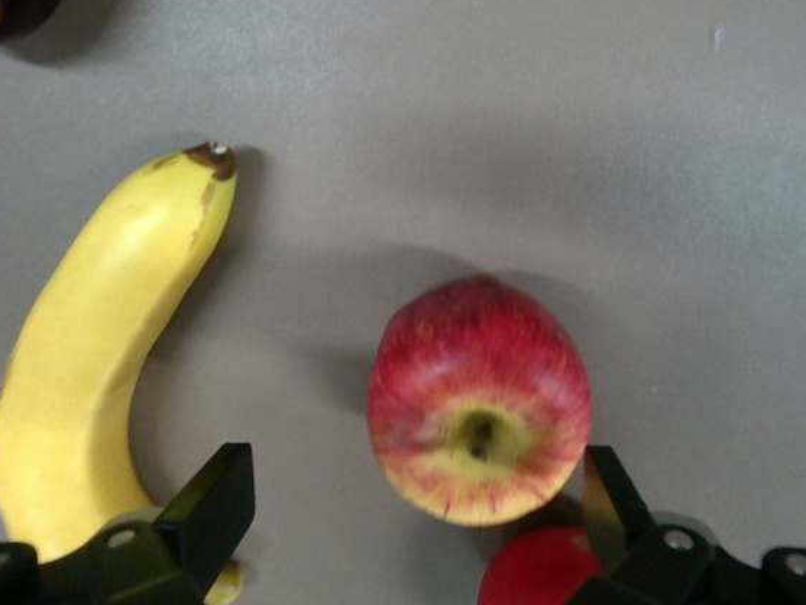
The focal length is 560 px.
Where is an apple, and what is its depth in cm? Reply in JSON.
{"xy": [482, 410], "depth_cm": 15.7}
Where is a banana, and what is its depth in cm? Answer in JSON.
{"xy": [61, 463], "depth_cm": 18.9}
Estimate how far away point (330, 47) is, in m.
0.190
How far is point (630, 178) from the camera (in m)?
0.204
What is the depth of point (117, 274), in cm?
17.3
